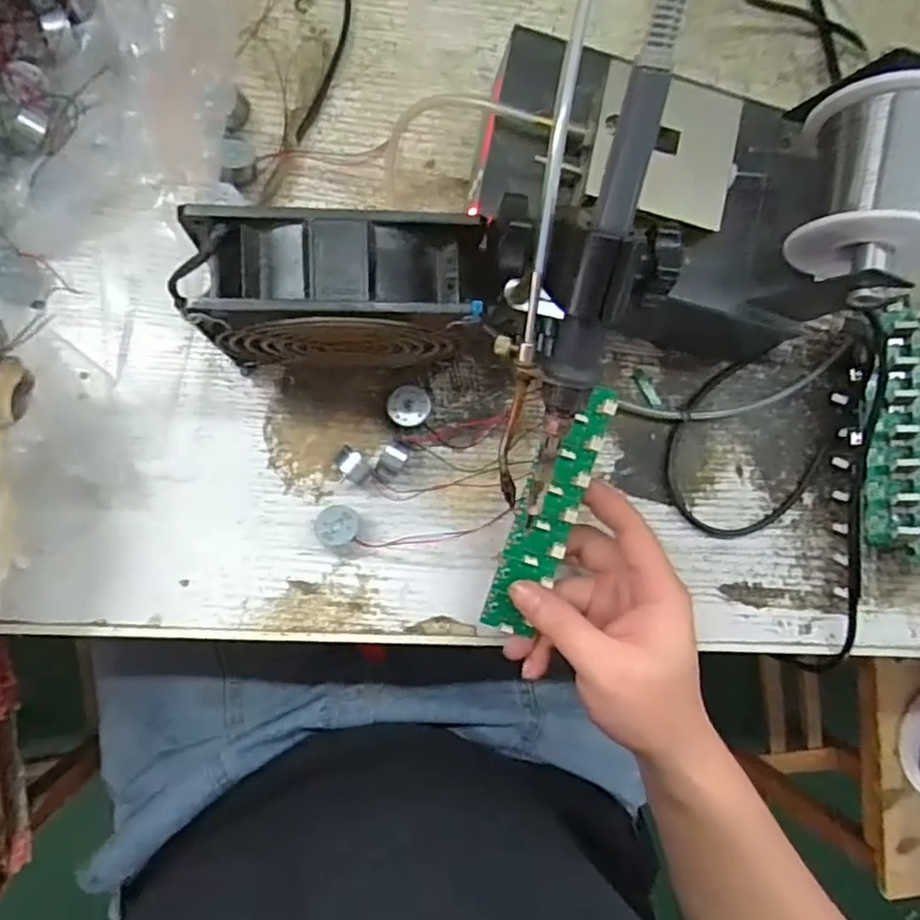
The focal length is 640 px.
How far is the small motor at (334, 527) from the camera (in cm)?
35.5
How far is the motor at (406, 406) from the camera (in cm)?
36.4
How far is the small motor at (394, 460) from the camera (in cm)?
35.7
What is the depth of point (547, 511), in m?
0.333
